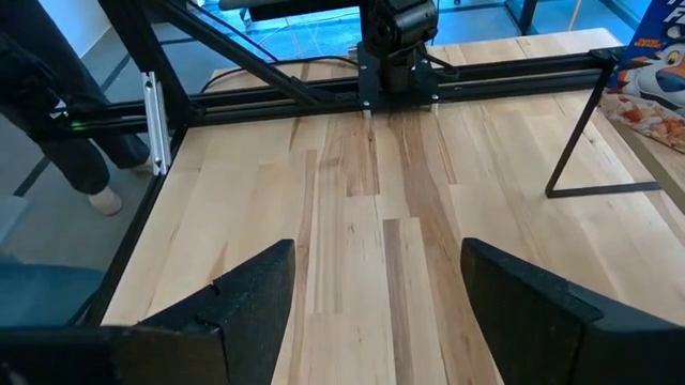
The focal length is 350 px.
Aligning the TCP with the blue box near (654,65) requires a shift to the right.
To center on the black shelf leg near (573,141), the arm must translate right.
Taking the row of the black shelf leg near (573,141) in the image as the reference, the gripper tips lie below it.
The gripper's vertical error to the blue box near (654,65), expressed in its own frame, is 5 centimeters up.
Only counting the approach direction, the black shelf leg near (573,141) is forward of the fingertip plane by 26 centimeters.
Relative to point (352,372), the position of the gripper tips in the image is higher.
